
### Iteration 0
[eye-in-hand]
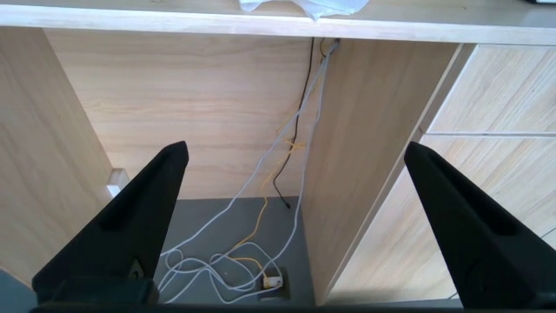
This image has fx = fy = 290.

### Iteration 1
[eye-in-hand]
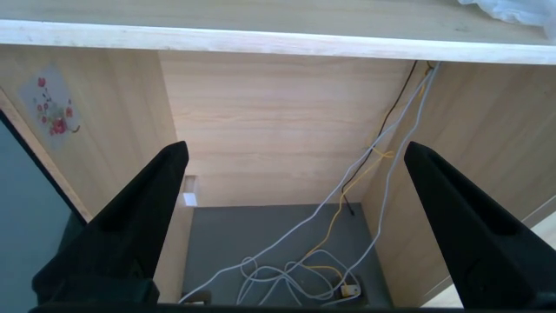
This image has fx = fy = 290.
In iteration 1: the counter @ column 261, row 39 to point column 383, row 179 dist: 95 cm.
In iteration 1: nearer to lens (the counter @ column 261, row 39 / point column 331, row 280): The counter @ column 261, row 39.
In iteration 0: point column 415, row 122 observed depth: 41 cm.
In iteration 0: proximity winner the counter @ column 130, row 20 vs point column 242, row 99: The counter @ column 130, row 20.
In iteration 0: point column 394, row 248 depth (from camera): 63 cm.
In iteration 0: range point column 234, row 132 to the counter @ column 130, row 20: 74 cm.
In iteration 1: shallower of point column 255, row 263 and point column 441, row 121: Point column 441, row 121.
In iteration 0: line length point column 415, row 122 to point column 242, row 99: 59 cm.
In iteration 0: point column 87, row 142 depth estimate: 89 cm.
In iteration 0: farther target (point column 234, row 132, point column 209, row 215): Point column 209, row 215.
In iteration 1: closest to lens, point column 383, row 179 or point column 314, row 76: Point column 314, row 76.
